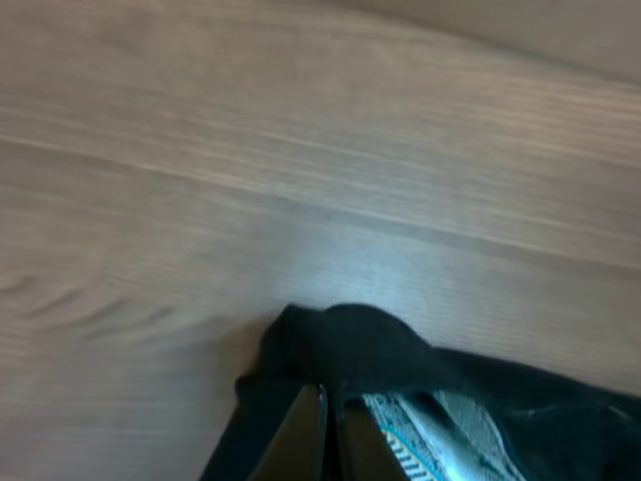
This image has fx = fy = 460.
I'd like the distance from the camera to the spot at [378, 457]. Report lengths in cm.
6.3

Distance, the spot at [241, 82] to the spot at [378, 457] in cm?
32.6

How far is the spot at [614, 118] to the spot at [72, 405] in cm?
46.0

Looking at this photo, what's the depth of the spot at [286, 60] in cm?
35.3

Quick one: depth of the spot at [614, 118] in cm?
37.4

does the spot at [72, 405] exceed 15 cm in distance from the camera
Yep

